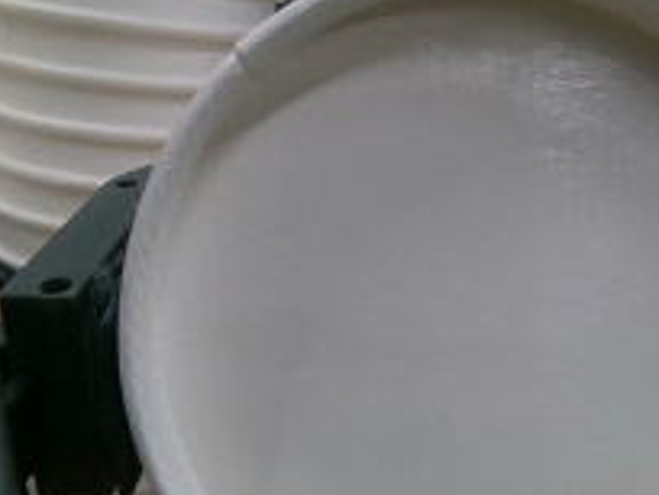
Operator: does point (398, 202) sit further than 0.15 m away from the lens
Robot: no
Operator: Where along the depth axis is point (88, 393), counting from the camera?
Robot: ~8 cm
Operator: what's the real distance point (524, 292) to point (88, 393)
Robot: ~5 cm
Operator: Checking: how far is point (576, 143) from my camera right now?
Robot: ~8 cm
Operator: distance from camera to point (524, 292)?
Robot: ~8 cm
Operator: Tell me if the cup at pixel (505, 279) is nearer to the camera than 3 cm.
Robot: no
